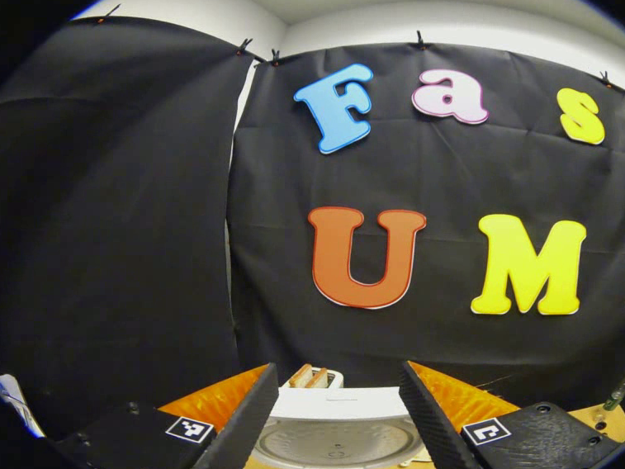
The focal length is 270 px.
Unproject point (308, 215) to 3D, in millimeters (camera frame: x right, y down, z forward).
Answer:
(-12, -60, 721)

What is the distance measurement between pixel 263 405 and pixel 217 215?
2.338 feet

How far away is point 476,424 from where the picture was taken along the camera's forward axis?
5.4 centimetres

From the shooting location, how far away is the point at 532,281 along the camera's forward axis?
0.481 metres

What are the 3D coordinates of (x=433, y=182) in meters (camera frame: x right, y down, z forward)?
(0.305, -0.156, 0.611)

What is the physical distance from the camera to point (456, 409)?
7.3cm

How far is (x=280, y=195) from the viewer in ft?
2.468

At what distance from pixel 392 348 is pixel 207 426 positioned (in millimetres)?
639

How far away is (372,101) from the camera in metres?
0.675

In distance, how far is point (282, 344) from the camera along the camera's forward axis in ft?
2.351

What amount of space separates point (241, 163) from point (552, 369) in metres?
1.171

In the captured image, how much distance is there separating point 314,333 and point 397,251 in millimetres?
338

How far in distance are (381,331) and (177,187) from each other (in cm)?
70.2

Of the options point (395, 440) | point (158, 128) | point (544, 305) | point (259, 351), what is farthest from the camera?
point (259, 351)

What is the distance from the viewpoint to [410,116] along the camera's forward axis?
0.638 meters

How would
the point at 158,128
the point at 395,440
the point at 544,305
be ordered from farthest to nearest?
the point at 158,128 → the point at 544,305 → the point at 395,440

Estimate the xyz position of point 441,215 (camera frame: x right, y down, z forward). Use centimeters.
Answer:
(31.8, -6.0, 59.9)

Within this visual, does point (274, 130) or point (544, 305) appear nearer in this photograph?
point (544, 305)

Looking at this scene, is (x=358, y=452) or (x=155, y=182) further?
(x=155, y=182)

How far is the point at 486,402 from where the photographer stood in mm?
72

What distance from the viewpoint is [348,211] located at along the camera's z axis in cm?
68.2

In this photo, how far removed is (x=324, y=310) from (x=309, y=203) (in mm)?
334

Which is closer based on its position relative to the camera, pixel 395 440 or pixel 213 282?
pixel 395 440
